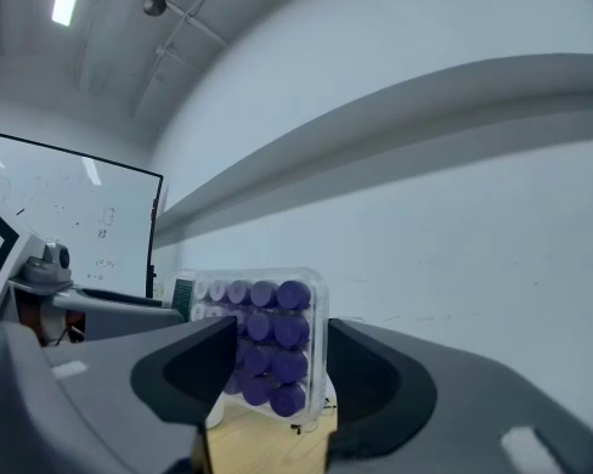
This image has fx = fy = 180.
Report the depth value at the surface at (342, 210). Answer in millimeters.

It's about 501 mm away.

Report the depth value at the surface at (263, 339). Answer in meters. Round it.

0.09 m.

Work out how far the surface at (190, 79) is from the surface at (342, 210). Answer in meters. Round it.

Just about 2.11 m.

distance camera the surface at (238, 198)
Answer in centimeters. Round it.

The depth is 77 cm.

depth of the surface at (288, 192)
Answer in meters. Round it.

0.62 m or so.

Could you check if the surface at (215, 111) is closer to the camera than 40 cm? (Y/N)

N

